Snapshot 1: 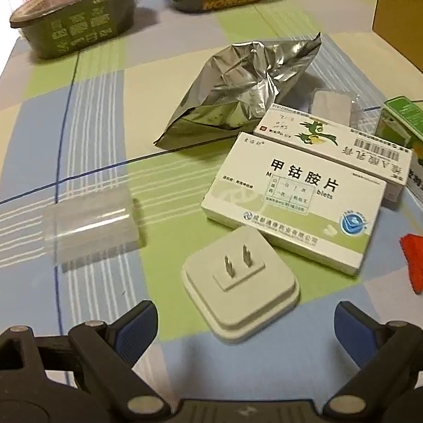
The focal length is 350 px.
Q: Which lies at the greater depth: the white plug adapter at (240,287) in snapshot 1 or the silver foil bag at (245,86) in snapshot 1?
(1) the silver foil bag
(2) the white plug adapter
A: (1)
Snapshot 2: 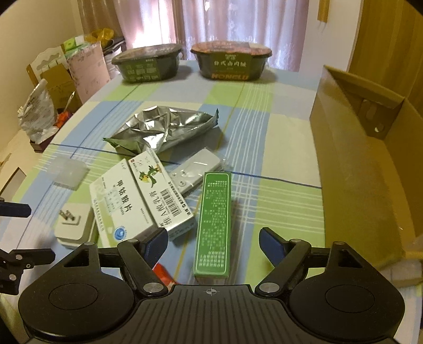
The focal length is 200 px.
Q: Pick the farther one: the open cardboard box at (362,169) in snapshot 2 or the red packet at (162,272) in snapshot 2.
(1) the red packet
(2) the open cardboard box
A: (1)
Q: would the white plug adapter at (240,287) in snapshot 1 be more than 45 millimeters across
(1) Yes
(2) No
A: (1)
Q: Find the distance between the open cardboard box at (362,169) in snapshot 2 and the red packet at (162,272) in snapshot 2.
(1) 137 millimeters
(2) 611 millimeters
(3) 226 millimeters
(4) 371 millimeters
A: (3)
